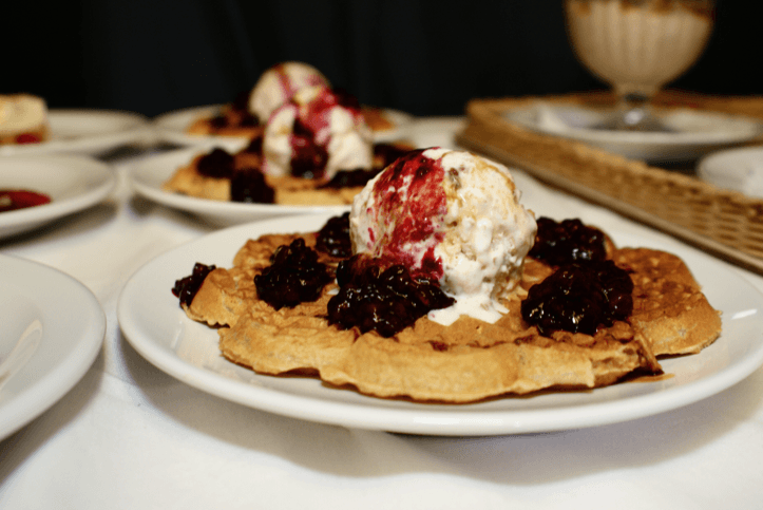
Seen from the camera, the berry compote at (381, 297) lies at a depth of 29.9 centimeters.
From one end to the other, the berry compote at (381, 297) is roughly 4.1 centimeters.
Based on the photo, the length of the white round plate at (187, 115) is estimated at 21.2 centimeters.
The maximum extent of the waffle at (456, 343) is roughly 17.2 centimeters.
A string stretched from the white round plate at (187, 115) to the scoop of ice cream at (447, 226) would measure 50.0 centimeters.
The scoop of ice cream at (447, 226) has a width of 6.3 centimeters.
